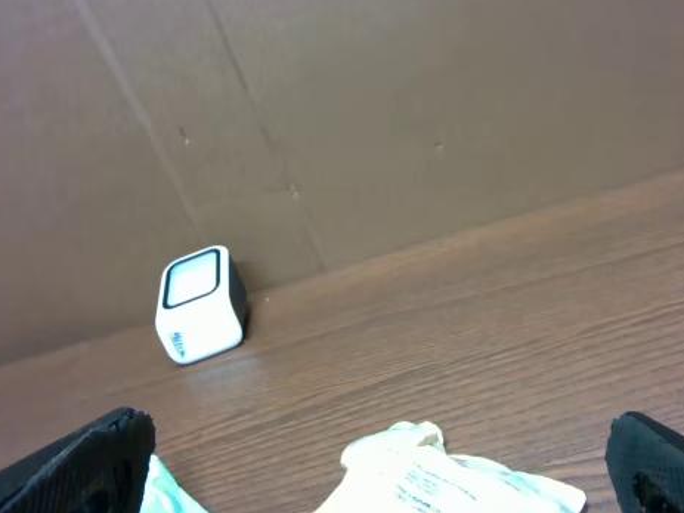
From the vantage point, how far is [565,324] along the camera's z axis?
382 mm

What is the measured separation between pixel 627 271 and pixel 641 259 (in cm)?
2.3

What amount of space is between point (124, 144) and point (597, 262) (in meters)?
0.574

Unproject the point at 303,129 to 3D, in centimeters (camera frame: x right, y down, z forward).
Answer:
(-4.6, -15.5, 59.1)

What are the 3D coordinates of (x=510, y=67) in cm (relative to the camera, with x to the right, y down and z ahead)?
(19.1, -21.5, 52.9)

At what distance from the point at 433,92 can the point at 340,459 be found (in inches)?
16.11

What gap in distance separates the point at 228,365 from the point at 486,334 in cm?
28.3

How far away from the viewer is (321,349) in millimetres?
489

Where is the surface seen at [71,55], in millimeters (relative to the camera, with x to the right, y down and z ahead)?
(-318, -237, 591)

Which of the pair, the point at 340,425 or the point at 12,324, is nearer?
the point at 340,425

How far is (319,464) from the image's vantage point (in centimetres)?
35.1

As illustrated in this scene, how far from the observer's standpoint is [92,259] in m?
0.716

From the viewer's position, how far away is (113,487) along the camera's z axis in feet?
0.283

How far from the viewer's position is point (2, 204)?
69.7 cm

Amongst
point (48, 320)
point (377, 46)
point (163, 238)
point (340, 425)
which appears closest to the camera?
point (340, 425)

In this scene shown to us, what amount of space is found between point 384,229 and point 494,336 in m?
0.263

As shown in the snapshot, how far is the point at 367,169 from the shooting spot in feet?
1.976

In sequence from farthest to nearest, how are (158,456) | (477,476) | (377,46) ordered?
(377,46), (158,456), (477,476)

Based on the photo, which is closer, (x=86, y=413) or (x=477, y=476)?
(x=477, y=476)

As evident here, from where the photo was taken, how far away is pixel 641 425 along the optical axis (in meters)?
0.079

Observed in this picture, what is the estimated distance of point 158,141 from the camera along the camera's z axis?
62.4 cm

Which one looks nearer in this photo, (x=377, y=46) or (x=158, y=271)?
(x=377, y=46)

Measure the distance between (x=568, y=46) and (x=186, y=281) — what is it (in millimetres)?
515
